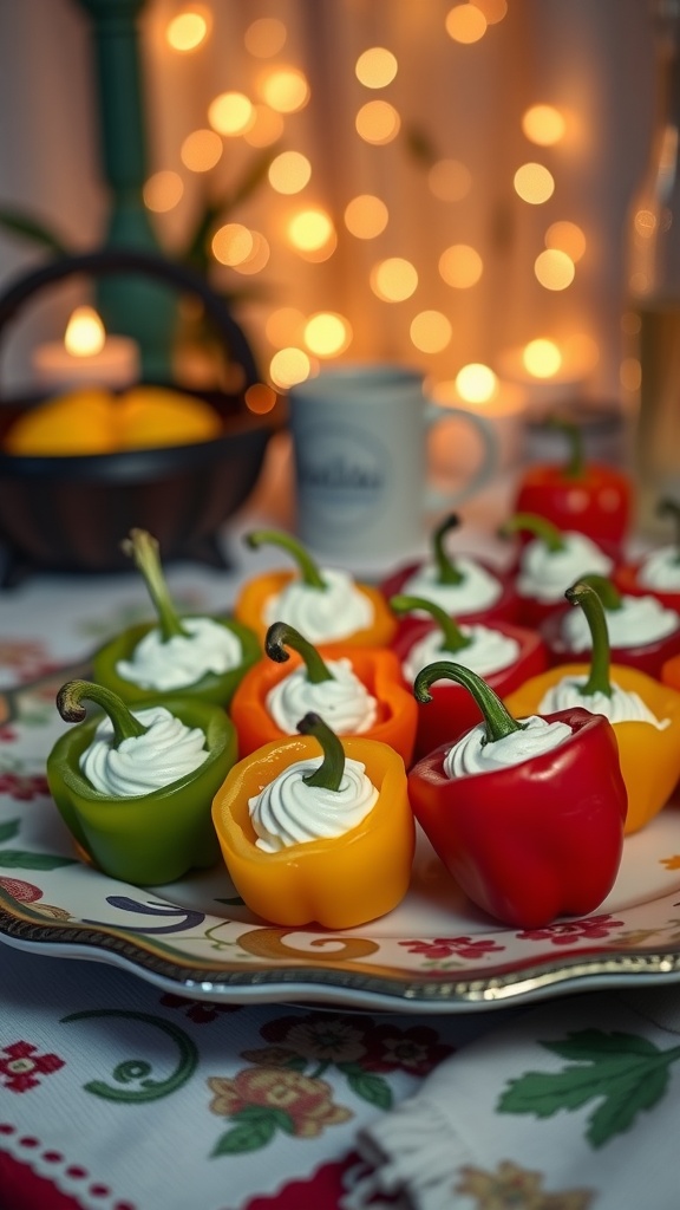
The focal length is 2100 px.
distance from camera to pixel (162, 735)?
approximately 659mm

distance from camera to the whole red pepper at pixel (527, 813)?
approximately 611mm

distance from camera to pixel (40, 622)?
approximately 911mm

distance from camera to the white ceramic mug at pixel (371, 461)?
approximately 942mm

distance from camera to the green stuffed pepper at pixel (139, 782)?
approximately 648mm

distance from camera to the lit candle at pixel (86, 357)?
approximately 1064mm

